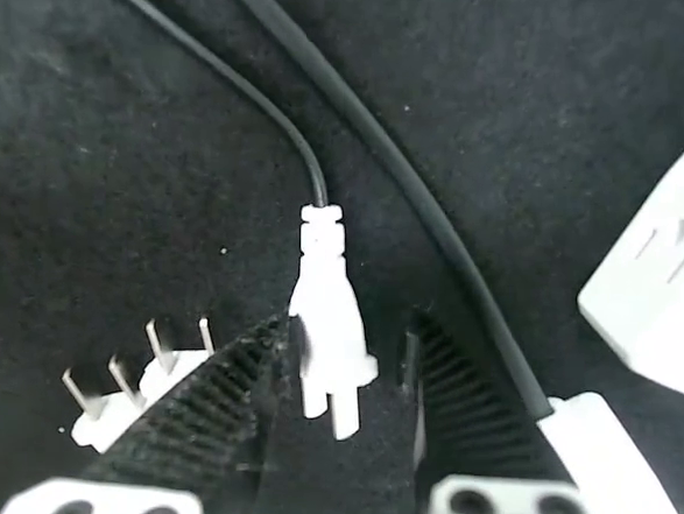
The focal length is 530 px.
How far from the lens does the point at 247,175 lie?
11.4 cm

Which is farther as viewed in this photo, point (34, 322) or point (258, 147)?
point (34, 322)

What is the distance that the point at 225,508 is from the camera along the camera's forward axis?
0.271 ft

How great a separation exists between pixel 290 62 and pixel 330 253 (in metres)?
0.039

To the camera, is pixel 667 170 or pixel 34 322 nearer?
pixel 667 170

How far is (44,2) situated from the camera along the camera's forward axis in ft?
0.330

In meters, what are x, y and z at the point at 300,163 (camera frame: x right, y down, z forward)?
(-0.009, -0.020, 0.112)

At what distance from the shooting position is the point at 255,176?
114 millimetres

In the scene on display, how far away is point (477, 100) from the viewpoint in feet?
0.346

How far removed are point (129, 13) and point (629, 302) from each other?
0.110 meters

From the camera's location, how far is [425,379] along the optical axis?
0.105m

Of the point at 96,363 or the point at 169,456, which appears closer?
the point at 169,456

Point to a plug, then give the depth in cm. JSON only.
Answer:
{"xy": [323, 311], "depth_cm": 11.4}

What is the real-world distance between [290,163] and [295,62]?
20mm

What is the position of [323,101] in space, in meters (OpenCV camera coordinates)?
(-0.004, -0.031, 0.107)

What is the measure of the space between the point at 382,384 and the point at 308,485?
42 mm

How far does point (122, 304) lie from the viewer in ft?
0.422

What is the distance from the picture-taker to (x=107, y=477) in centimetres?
8.2

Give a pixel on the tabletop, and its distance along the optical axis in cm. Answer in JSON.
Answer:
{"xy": [111, 126], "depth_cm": 11.0}

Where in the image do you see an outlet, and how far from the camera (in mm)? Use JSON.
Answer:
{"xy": [657, 279], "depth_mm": 99}
